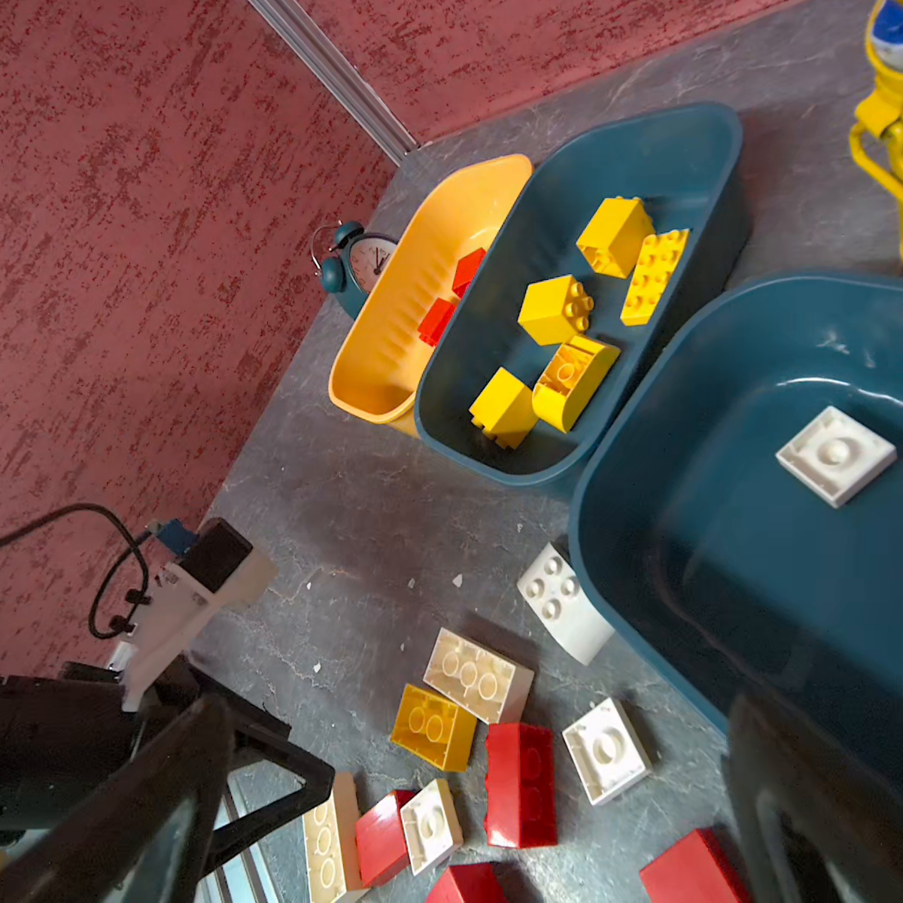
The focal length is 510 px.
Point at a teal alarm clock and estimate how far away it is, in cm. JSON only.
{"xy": [361, 252], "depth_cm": 56.3}
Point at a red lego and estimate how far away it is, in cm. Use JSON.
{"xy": [521, 747], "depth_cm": 25.1}
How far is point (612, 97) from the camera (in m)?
0.49
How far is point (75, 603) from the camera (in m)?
0.71
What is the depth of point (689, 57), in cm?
43.6
